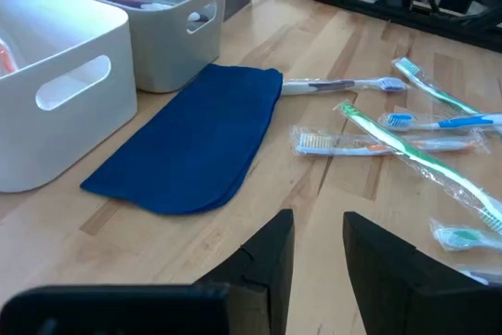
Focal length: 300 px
Operator: Suppose the green toothbrush at 457,238 was the goal and the gripper had been traveling to the left as the camera sees it. Has it stopped short or overshot?
Robot: Overshot
Operator: Someone says the blue toothbrush at 399,122 is farther from the camera than the green toothbrush at 457,238. Are they right?
Robot: Yes
Operator: If the blue toothbrush at 399,122 and the green toothbrush at 457,238 swapped places, would the blue toothbrush at 399,122 end up farther from the camera than it is now?
Robot: No
